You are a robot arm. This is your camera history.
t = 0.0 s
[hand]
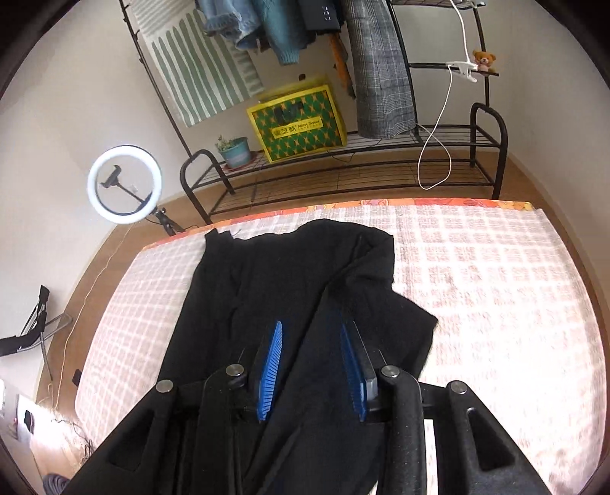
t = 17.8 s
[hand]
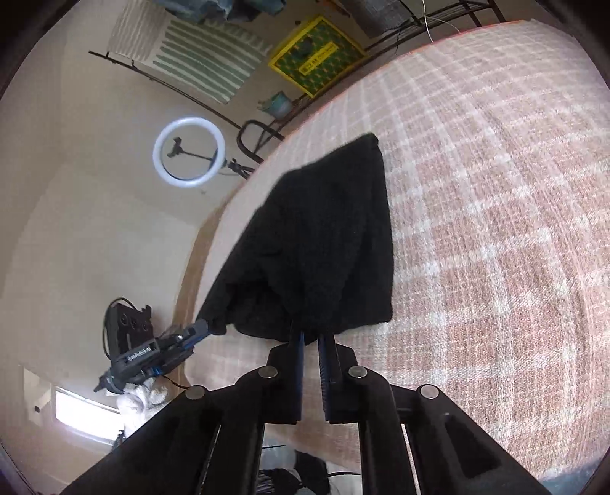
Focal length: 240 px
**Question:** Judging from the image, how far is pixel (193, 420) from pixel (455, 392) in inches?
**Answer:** 6.0 inches

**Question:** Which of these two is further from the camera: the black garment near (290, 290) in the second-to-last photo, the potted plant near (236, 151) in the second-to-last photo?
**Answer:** The potted plant is the farther one.

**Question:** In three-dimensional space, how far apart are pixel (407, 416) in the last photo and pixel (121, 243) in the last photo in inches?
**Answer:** Around 121.2 inches.

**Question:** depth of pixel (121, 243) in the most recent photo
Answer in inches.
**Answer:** Somewhere near 84.0 inches.

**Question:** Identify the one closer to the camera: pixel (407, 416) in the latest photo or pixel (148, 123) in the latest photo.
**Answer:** Pixel (407, 416) in the latest photo is nearer.

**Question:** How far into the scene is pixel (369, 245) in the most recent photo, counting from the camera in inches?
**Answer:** Approximately 8.0 inches.

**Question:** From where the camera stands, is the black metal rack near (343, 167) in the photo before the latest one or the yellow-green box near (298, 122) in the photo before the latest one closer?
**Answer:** the yellow-green box

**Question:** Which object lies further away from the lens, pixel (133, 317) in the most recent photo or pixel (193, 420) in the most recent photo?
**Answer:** Pixel (133, 317) in the most recent photo is deeper.

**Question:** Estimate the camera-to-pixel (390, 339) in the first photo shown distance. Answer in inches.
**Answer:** Roughly 9.3 inches.

